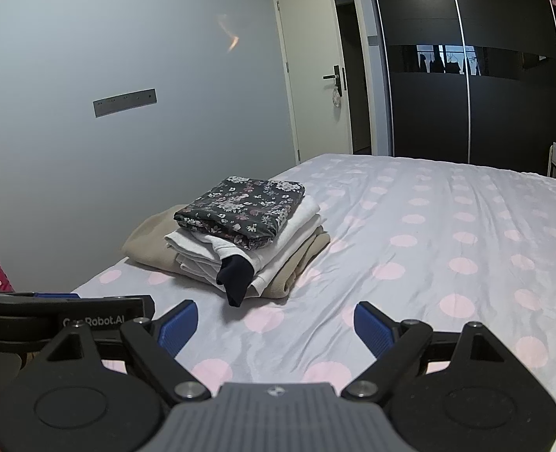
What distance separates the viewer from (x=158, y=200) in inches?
66.89

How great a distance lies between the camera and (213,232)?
21.86 inches

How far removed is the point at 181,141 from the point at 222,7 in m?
1.085

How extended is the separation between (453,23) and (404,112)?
877mm

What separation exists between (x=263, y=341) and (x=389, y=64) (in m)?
2.301

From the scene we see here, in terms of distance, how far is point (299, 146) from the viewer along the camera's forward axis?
254.0 cm

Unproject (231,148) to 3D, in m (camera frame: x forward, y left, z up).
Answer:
(2.055, 0.336, 0.559)

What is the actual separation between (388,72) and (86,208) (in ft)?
7.592

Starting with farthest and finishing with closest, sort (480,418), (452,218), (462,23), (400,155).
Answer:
(400,155) > (462,23) > (452,218) > (480,418)

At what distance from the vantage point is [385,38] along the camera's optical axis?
187.4 centimetres

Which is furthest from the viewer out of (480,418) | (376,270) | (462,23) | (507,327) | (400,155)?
(400,155)

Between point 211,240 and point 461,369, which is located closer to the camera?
point 461,369

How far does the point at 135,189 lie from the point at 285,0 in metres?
1.977

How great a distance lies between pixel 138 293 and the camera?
2.044ft

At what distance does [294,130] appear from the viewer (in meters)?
2.499

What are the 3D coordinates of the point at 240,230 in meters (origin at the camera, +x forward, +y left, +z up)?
(0.510, 0.066, -0.008)

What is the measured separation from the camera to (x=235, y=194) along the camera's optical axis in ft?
2.162

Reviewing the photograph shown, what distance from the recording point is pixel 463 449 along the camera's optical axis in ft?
0.108

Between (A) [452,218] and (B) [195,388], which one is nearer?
(B) [195,388]

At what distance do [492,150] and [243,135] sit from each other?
6.242 feet

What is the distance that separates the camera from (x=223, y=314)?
52.5 centimetres

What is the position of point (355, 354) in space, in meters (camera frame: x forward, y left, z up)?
(0.401, -0.117, -0.191)
